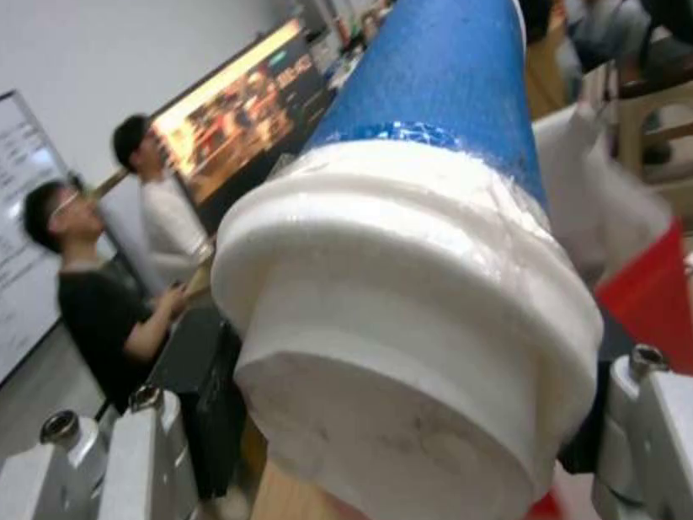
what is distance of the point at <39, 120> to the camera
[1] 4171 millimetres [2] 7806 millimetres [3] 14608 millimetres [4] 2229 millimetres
[4]
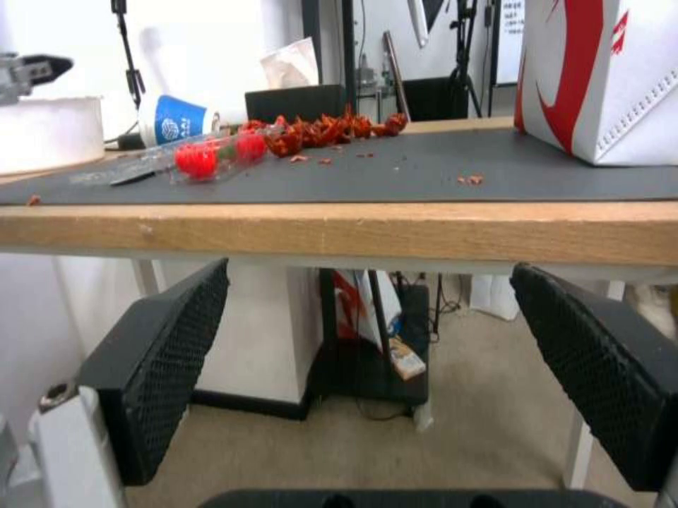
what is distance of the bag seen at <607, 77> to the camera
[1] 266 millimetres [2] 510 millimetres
[1]
